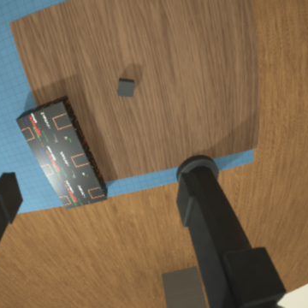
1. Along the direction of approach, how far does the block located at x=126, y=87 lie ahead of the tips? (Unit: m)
I'd say 0.283 m.
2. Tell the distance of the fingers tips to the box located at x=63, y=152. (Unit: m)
Roughly 0.314 m.
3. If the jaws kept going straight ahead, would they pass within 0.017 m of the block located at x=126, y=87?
no
